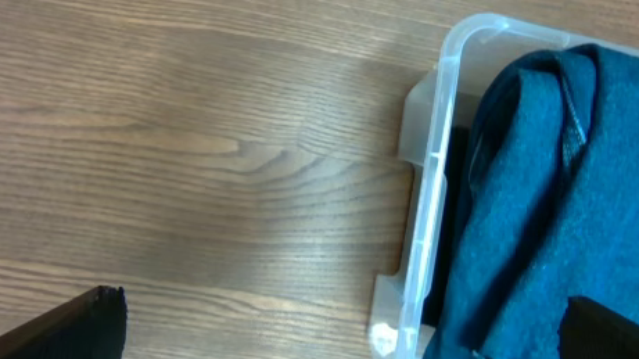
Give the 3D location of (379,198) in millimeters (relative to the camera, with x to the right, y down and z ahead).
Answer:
(52, 17, 392)

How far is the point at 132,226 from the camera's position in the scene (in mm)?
375

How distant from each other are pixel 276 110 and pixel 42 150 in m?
0.189

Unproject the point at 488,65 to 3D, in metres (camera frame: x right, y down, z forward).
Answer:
(0.115, -0.077, 0.295)

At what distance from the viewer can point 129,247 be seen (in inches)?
14.79

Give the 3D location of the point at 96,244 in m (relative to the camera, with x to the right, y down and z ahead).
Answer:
(-0.179, 0.052, 0.373)

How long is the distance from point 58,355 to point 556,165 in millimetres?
256

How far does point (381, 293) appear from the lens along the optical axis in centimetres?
39.2

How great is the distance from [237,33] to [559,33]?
0.246 meters

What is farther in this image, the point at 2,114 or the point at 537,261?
the point at 2,114

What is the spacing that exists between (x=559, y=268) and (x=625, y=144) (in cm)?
8.6

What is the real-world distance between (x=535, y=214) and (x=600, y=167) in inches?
1.95

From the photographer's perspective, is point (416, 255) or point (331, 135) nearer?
point (416, 255)

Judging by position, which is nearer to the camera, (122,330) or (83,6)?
(122,330)

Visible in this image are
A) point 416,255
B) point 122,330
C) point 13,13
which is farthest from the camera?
point 13,13

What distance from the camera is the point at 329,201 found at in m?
0.389

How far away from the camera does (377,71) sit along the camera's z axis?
388 millimetres

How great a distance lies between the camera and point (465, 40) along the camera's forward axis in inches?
9.98

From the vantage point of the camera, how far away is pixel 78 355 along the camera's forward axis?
85 millimetres

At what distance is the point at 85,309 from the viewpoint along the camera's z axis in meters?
0.086

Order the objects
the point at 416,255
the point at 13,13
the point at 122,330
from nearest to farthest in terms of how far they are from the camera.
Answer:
the point at 122,330 < the point at 416,255 < the point at 13,13

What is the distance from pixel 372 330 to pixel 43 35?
0.365 m

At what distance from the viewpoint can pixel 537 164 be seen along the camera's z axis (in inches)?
10.08
